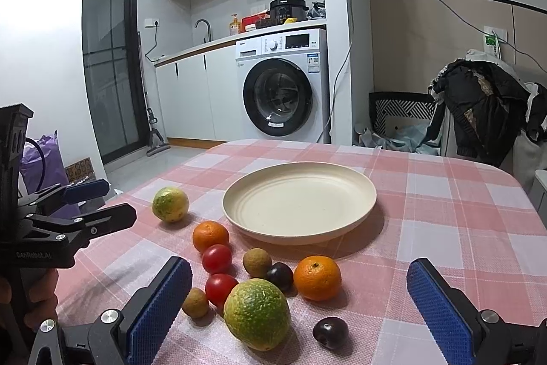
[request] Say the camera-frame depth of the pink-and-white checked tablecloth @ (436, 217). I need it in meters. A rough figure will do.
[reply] It's about 0.31 meters away.
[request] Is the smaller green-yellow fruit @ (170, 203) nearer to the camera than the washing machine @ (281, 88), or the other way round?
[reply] Pretty sure it's the smaller green-yellow fruit.
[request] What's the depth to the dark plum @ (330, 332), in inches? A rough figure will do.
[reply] The camera is 6 inches from the dark plum @ (330, 332).
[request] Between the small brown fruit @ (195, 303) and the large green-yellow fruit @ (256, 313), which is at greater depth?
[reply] the small brown fruit
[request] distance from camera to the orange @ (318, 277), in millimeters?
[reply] I'd say 200 millimeters.
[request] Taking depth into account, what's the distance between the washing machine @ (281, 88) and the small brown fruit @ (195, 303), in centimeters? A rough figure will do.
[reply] Around 165 centimeters.
